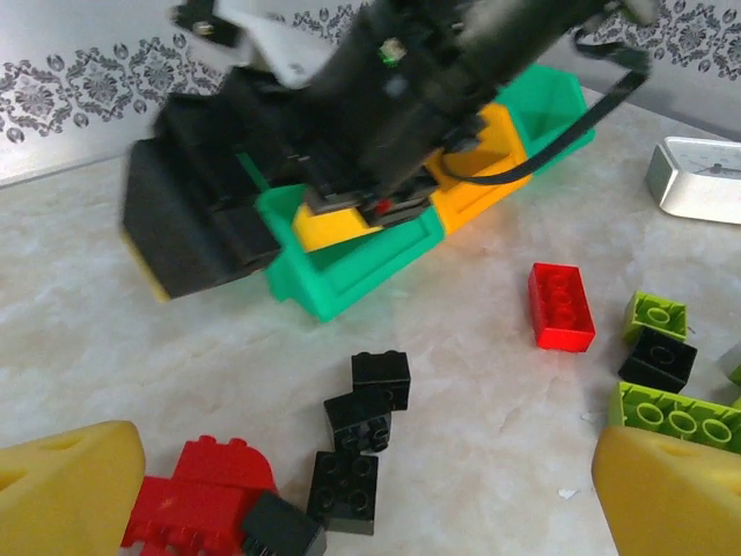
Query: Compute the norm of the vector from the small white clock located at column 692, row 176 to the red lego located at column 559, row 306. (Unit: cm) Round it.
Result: Around 20 cm.
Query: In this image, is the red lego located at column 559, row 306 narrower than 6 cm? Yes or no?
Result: Yes.
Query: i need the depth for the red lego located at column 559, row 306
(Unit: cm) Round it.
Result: Around 30 cm.
